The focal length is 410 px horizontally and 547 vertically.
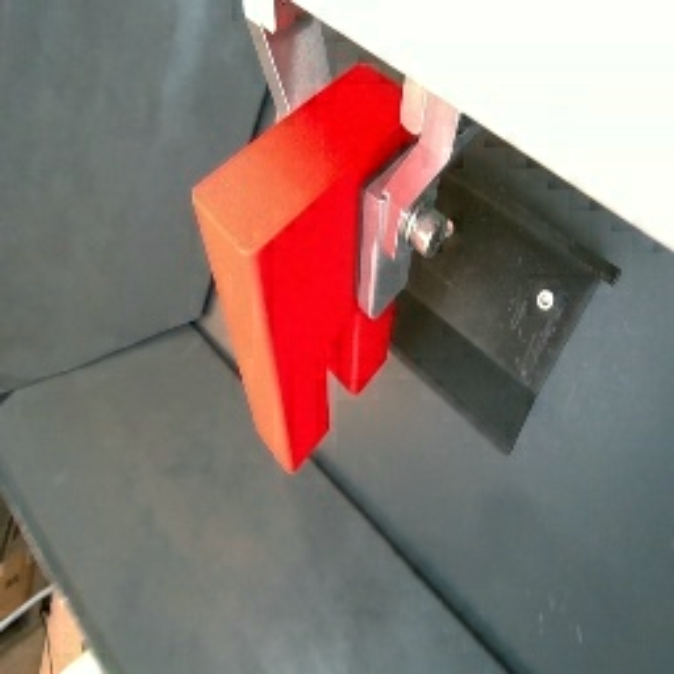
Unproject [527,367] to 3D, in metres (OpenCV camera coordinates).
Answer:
(0.138, 0.016, 0.283)

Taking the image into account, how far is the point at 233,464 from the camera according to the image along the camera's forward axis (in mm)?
383

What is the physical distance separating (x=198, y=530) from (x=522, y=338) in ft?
0.954

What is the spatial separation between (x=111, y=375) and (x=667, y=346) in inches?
18.55

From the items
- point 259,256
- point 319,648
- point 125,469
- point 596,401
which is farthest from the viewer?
point 125,469

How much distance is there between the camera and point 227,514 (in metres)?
0.365

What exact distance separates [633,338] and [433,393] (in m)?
0.134

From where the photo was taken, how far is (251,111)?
367 mm

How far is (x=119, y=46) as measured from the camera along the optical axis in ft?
1.093

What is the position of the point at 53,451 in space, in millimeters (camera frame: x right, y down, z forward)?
(-270, 84, 399)

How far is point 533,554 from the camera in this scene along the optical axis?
30.1 centimetres

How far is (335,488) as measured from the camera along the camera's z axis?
0.371m

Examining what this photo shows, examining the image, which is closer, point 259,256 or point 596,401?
point 259,256

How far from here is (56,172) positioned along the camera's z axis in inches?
14.23

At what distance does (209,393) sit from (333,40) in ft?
0.880

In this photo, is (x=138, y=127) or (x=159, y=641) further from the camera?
(x=138, y=127)

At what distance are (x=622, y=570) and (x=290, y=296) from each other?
11.47 inches

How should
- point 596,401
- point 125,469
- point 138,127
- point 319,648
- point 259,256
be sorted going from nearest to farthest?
1. point 259,256
2. point 596,401
3. point 319,648
4. point 138,127
5. point 125,469

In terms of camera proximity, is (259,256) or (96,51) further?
(96,51)

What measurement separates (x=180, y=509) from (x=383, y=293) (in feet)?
1.017

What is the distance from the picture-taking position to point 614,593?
0.277m

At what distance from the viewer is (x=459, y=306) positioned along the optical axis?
0.301m

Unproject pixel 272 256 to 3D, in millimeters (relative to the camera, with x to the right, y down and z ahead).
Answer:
(-14, -15, 101)
